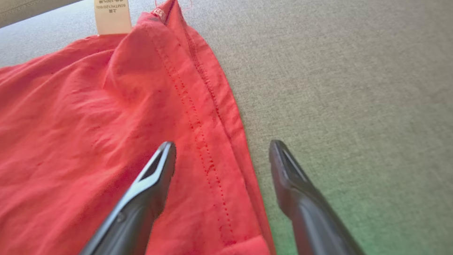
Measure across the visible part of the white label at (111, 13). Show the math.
Actual size ≈ 2.8 cm
Edges: (95, 16), (129, 11)
Apparent size = √((129 - 95)² + (16 - 11)²) = 34 px
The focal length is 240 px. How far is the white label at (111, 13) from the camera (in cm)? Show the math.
Distance from the camera = focal length · actual size / apparent size = 240 · 2.8 / 34 = 19.8 cm
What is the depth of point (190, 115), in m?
0.132
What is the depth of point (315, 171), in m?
0.110
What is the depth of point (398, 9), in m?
0.168
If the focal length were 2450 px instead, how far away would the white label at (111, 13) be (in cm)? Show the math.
Distance from the camera = focal length · actual size / apparent size = 2450 · 2.8 / 34 = 201.8 cm
